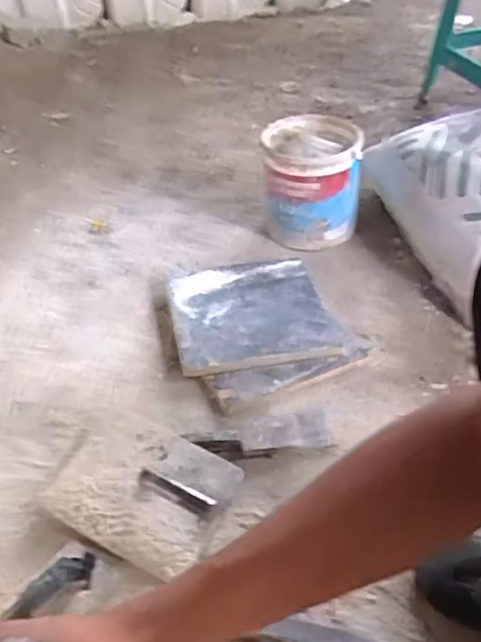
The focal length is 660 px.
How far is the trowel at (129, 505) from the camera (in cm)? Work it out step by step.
Edges: (67, 455), (216, 535)
Physical size ≈ 21.4 cm
Apparent size = √((216 - 67)² + (535 - 455)²) = 169 px
Depth = focal length × physical size / apparent size = 660 × 21.4 / 169 = 83.6 cm
